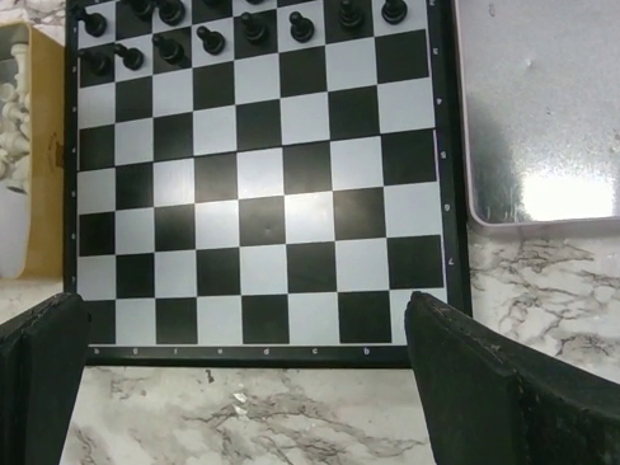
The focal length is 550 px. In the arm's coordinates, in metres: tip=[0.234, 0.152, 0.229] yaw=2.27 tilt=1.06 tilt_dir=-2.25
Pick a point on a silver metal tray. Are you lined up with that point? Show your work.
Silver metal tray: pixel (579, 0)
Where the gripper would land if lowered straight down: (361, 313)
Offset right in the picture ≈ 0.136 m
Offset up in the picture ≈ 0.181 m
Picture right, in the arm's axes = (cos(yaw), sin(yaw)) = (cos(2.27), sin(2.27)) = (-0.644, 0.765)
Picture up, in the arm's axes = (-sin(yaw), cos(yaw)) = (-0.765, -0.644)
Move = offset right × picture right + offset up × picture up = 0.136 × (-0.644, 0.765) + 0.181 × (-0.765, -0.644) = (-0.226, -0.013) m
Goal = tip + move = (0.234, 0.152) + (-0.226, -0.013) = (0.008, 0.139) m
Length of the move = √((-0.226)² + (-0.013)²) = 0.226 m
Lined up (within 0.02 m)? 0.226 ≥ 0.02, so no
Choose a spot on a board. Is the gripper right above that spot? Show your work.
Board: pixel (266, 203)
Where the gripper would land if lowered straight down: (361, 313)
Offset right in the picture ≈ -0.059 m
Offset up in the picture ≈ 0.072 m
Picture right, in the arm's axes = (cos(yaw), sin(yaw)) = (cos(2.27), sin(2.27)) = (-0.644, 0.765)
Picture up, in the arm's axes = (-sin(yaw), cos(yaw)) = (-0.765, -0.644)
Move = offset right × picture right + offset up × picture up = -0.059 × (-0.644, 0.765) + 0.072 × (-0.765, -0.644) = (-0.017, -0.092) m
Goal = tip + move = (0.234, 0.152) + (-0.017, -0.092) = (0.217, 0.060) m
Length of the move = √((-0.017)² + (-0.092)²) = 0.094 m
Lined up (within 0.02 m)? 0.094 ≥ 0.02, so no
